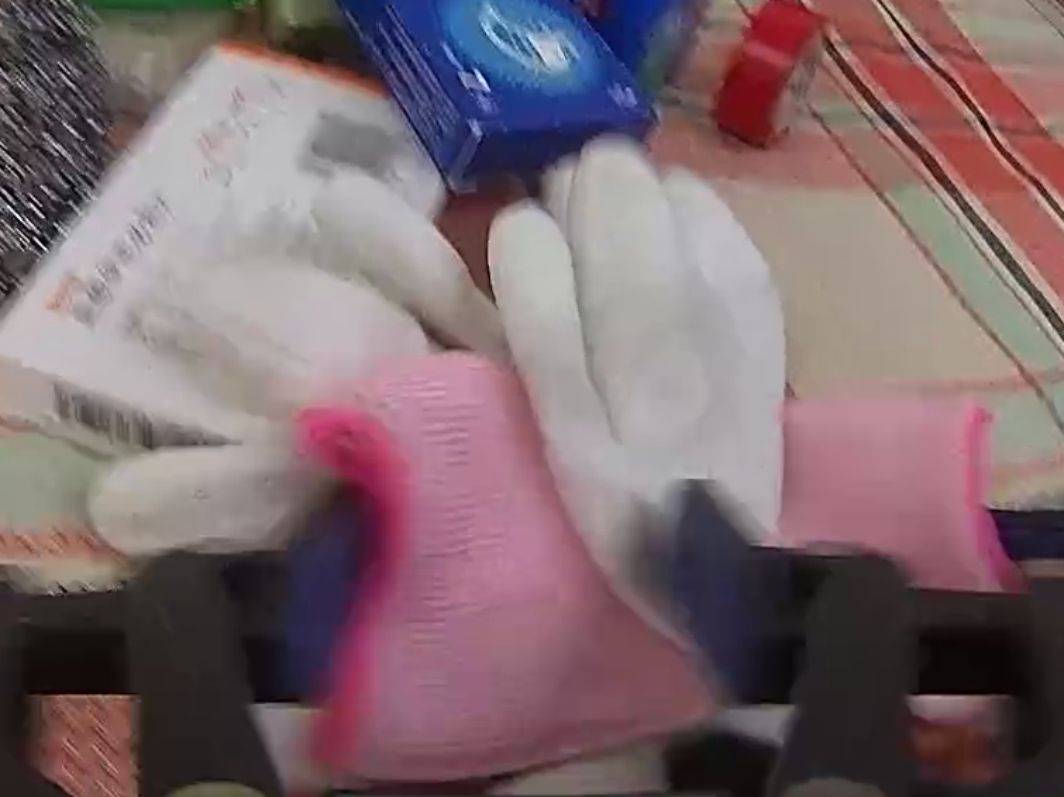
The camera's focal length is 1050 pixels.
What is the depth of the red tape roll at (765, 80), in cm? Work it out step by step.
Physical span: about 4.4 cm
Edges: (745, 141), (795, 3)
Apparent span = sqrt((795 - 745)^2 + (141 - 3)^2) = 147 px
Depth = focal length * physical span / apparent span = 1050 * 4.4 / 147 = 31.4 cm
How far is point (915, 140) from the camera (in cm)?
34.6
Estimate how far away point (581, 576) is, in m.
0.150
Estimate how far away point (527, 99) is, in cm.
22.4
